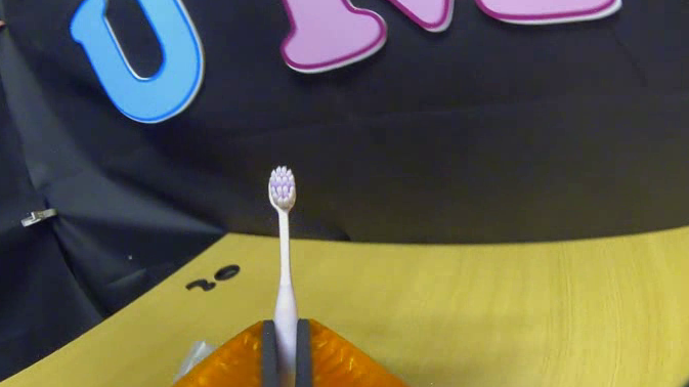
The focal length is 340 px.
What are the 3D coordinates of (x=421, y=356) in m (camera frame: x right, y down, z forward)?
(0.091, 0.194, 0.306)

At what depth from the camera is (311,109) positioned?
395 mm

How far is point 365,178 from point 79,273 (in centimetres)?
88.5

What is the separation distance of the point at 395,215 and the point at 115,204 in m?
0.647

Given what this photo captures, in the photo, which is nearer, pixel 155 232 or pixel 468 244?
pixel 468 244

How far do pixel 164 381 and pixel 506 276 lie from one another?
0.466 metres

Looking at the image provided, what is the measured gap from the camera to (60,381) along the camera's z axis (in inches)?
11.52

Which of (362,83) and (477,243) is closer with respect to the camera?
(362,83)

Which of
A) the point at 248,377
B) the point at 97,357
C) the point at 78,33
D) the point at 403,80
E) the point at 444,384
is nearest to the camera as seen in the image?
the point at 248,377

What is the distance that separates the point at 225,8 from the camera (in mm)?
321

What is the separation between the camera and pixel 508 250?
0.425 metres

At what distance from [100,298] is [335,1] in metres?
1.034

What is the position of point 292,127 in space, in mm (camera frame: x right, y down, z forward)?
(-68, -100, 427)

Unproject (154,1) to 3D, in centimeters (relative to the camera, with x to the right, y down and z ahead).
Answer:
(-24.9, -30.8, 32.8)

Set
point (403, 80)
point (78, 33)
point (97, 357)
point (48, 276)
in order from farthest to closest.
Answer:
point (48, 276), point (78, 33), point (97, 357), point (403, 80)

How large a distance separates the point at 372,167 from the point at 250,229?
0.352 m

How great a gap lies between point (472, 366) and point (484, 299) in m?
0.104

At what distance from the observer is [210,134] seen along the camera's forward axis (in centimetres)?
48.7

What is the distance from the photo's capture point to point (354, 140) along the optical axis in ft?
1.350

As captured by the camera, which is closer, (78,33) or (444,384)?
(444,384)

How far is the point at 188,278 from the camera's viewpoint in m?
0.572

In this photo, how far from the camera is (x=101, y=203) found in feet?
2.138

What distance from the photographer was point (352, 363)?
0.327ft
